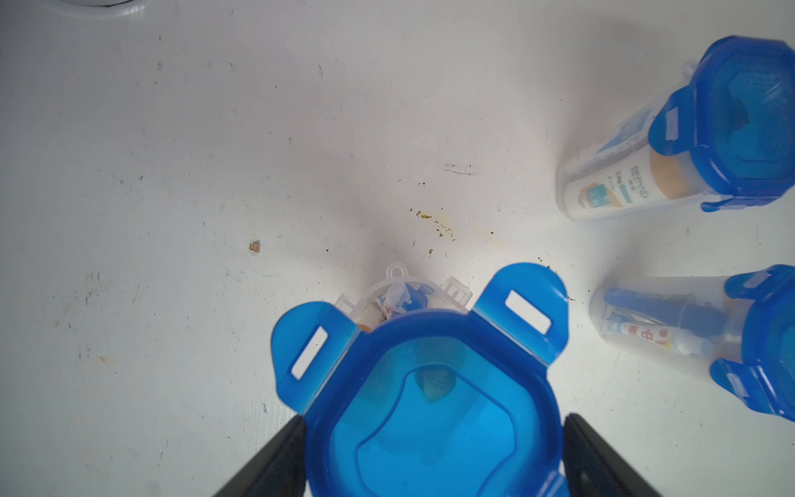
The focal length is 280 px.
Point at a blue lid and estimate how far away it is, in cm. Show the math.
Position in the image: (478, 439)
Endpoints: (276, 380), (546, 380)
Span in the image = 546 - 276 = 270 px
Physical span ≈ 8.6 cm
Depth = focal length * physical span / span in the image = 280 * 8.6 / 270 = 8.9 cm
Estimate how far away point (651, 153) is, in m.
0.184
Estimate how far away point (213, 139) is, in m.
0.253
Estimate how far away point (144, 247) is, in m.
0.244
